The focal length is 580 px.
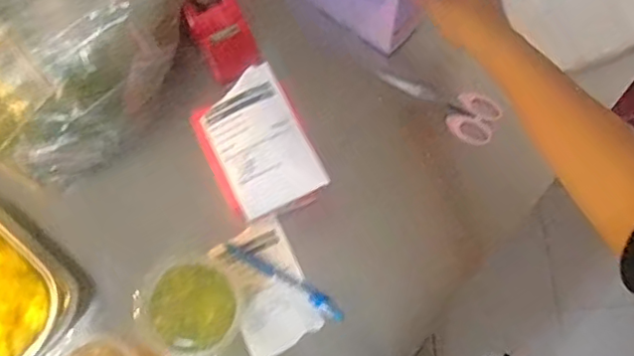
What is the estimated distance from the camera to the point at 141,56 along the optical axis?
548mm

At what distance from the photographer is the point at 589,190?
0.43 metres

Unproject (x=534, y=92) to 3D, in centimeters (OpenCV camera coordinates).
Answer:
(16.7, -6.5, 45.1)

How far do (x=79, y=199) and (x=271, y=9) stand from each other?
1.090ft

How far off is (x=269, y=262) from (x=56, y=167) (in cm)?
23.4

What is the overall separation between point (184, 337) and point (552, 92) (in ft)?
1.15

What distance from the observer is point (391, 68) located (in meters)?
0.66

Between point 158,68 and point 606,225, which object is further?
point 158,68

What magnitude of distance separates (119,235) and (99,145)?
0.12 meters

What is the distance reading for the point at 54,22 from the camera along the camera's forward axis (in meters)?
0.55

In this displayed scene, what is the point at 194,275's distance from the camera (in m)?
0.50

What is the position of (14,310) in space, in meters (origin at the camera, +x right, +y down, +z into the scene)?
(-0.273, 0.120, 0.525)

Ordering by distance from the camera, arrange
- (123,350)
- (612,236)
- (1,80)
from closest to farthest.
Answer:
(612,236)
(123,350)
(1,80)

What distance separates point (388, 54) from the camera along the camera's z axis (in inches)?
25.76

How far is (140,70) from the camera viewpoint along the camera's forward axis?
0.56 metres

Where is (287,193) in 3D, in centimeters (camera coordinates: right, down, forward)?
(-2.5, 1.3, 50.1)

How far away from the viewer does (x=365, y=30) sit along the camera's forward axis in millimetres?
646

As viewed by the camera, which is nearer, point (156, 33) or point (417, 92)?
point (156, 33)

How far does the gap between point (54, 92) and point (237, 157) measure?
0.623ft

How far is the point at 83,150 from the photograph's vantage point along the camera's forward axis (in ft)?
1.91

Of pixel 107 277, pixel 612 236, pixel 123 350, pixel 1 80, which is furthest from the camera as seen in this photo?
pixel 107 277

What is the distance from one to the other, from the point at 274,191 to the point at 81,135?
0.699ft

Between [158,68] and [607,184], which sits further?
[158,68]
